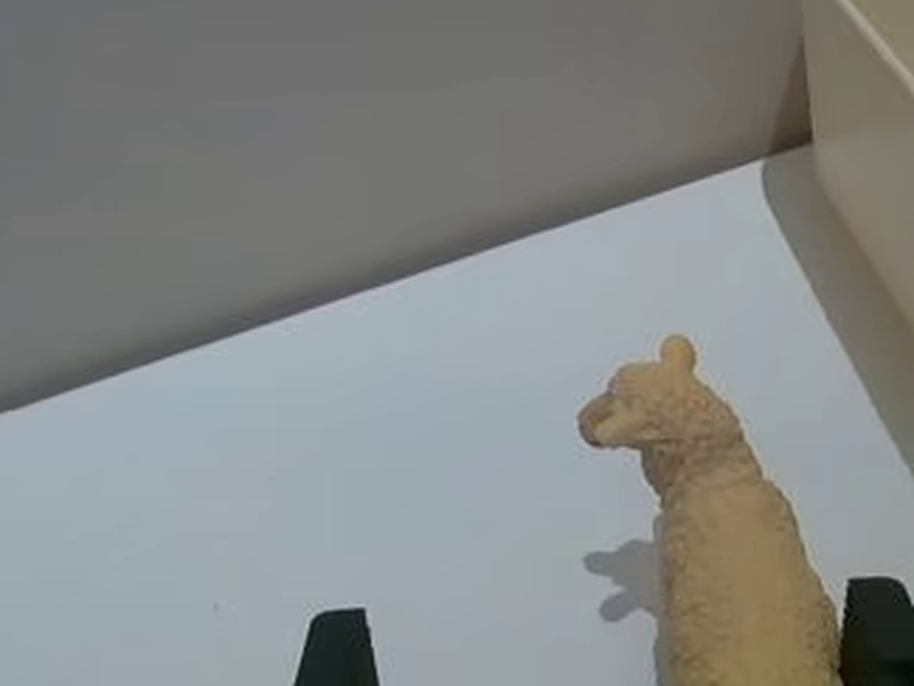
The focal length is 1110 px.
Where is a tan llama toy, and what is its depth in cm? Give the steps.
Position in the image: (735, 631)
Opposite edges: (658, 630), (821, 588)
Size in the image = sqrt((821 - 658)**2 + (630 - 588)**2) = 168 px
Actual size ~ 2.7 cm
Depth = focal length * actual size / size in the image = 1110 * 2.7 / 168 = 17.8 cm
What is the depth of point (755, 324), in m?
0.29
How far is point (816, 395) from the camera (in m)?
0.27
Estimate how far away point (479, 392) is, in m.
0.29
